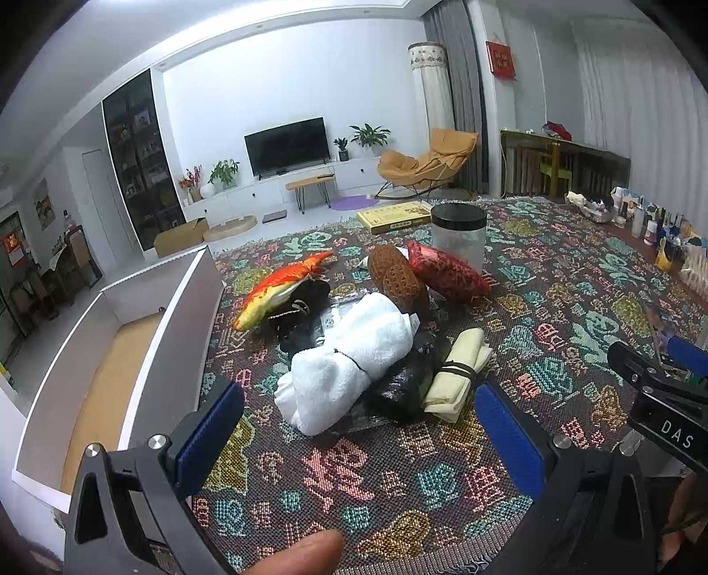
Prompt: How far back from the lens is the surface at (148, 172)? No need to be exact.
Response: approx. 2.3 m

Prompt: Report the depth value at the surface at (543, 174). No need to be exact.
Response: approx. 1.9 m

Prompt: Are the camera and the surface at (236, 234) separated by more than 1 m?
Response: yes

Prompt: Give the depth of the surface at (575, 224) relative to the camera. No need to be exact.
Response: approx. 0.6 m

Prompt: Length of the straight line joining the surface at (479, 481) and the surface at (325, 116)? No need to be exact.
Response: approx. 3.4 m

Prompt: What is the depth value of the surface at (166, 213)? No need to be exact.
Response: approx. 2.7 m

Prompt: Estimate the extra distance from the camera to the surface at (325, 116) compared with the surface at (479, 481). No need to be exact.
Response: approx. 2.4 m

